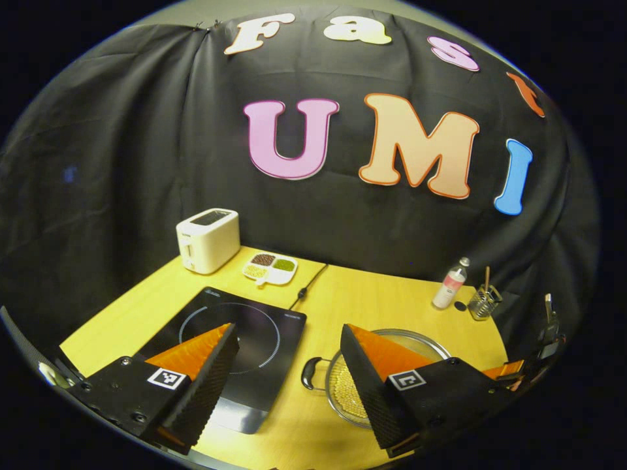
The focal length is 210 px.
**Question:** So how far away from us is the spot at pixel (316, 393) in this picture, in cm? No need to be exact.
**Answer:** 27 cm

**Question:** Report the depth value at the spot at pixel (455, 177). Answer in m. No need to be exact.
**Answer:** 0.48 m

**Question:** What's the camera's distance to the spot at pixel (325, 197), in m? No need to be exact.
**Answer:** 0.61 m

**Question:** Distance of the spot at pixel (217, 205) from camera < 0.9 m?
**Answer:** Yes

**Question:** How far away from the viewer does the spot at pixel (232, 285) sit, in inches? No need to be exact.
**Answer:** 21 in

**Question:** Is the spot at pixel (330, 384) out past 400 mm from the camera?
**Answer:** No

